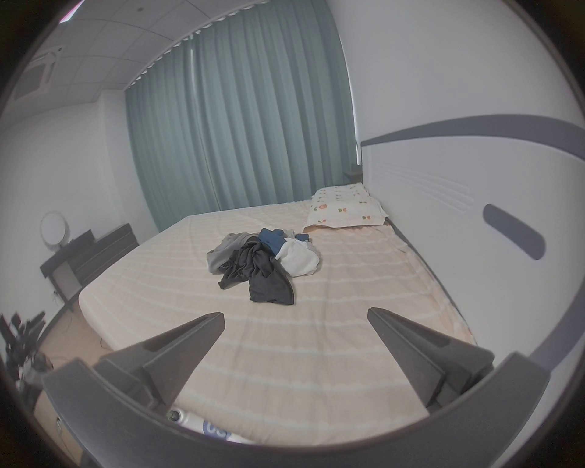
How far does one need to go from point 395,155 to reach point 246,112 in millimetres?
1551

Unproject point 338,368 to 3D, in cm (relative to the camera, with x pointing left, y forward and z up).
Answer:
(-9.3, 25.2, -27.2)

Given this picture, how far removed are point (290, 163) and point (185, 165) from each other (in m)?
1.428

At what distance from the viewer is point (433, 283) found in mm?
353

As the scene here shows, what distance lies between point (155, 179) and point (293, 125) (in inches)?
88.10

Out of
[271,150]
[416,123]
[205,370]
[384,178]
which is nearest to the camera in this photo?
[205,370]

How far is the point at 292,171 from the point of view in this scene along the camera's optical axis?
1617mm

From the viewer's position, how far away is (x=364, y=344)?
0.939 ft

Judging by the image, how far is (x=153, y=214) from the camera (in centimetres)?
226.3

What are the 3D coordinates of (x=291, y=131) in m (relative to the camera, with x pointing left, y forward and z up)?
(0.012, 1.417, 1.040)

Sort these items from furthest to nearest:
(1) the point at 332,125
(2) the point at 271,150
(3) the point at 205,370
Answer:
(2) the point at 271,150
(1) the point at 332,125
(3) the point at 205,370

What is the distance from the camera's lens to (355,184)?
1193mm

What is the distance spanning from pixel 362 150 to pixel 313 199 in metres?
0.561

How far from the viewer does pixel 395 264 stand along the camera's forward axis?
49.1 cm

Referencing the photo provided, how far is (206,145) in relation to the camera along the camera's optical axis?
5.211ft

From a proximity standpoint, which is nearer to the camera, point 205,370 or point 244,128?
point 205,370

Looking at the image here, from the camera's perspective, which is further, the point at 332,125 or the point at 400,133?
the point at 332,125

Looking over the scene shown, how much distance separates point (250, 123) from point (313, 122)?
2.159 ft

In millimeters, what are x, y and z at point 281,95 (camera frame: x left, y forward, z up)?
(112, 1248, 1382)

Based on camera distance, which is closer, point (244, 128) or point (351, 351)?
point (351, 351)

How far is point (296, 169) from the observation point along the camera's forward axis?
1.593 meters

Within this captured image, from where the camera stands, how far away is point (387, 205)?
29.25 inches

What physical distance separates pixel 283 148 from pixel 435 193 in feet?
4.847
